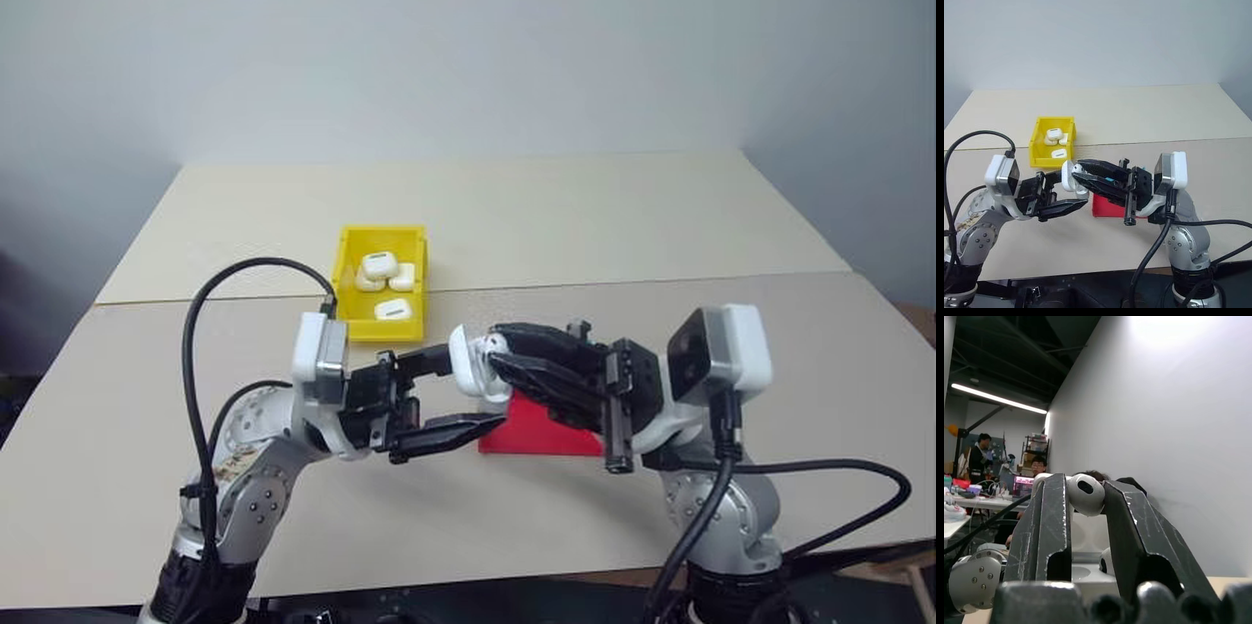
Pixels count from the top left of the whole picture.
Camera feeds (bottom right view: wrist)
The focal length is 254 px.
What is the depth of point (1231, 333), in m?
0.947
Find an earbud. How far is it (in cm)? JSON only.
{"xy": [1086, 495], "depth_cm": 9.3}
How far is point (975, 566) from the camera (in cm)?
24.6
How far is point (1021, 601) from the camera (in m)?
0.046
